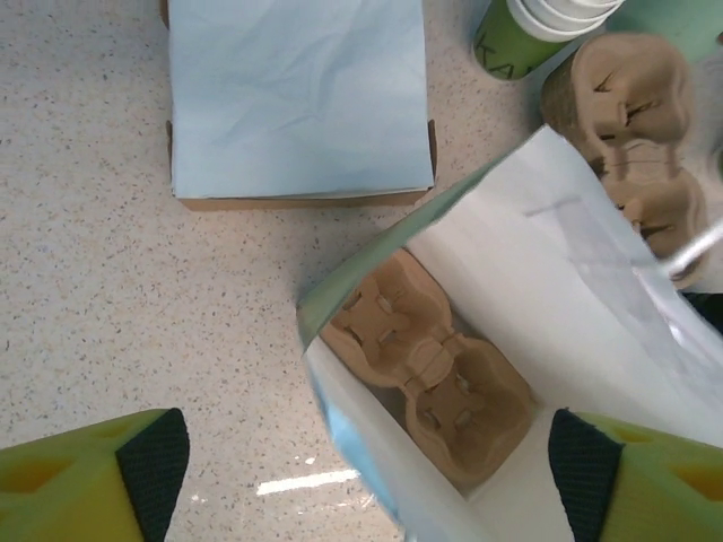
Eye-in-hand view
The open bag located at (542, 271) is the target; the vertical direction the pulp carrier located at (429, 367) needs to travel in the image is up.
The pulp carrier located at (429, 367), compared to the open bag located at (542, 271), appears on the left side in the image.
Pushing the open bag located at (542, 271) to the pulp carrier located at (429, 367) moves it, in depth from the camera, farther
